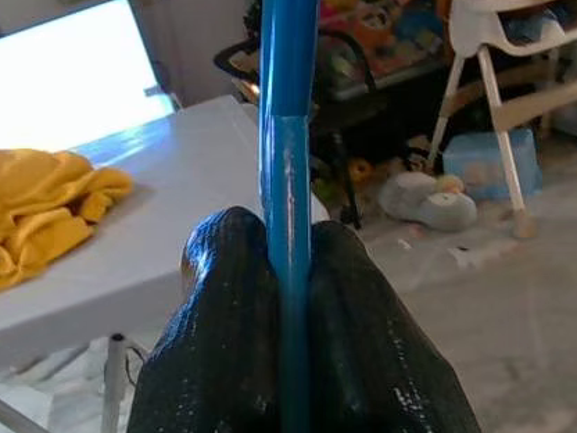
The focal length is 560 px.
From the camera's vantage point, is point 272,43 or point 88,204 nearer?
point 272,43

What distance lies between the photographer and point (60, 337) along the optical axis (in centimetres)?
49.5

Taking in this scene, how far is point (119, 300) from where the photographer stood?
493 millimetres

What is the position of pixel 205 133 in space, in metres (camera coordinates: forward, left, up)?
(0.877, 0.131, 0.129)

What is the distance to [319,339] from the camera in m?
0.070

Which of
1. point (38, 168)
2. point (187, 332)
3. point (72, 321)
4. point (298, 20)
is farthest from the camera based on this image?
point (38, 168)

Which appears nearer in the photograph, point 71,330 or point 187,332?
point 187,332

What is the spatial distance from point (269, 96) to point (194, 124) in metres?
0.892

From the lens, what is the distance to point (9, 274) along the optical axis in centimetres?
53.0

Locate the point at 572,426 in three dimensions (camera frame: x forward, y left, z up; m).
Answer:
(1.145, -0.553, -0.413)

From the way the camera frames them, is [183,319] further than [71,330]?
No

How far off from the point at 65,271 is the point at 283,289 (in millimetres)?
506

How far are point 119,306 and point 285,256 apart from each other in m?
0.450

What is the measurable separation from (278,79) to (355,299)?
38mm

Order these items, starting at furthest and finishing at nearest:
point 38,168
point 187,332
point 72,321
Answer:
point 38,168, point 72,321, point 187,332

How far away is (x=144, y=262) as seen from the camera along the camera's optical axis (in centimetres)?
50.6

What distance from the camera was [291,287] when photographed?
7.8cm

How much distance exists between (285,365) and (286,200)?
27 millimetres

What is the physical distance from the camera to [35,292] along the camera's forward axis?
505 mm

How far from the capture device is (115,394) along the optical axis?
32.60 inches

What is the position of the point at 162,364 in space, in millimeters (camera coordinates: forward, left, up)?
(63, 14, -17)

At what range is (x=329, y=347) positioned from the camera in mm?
68

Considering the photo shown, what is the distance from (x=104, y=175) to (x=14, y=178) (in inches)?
4.19
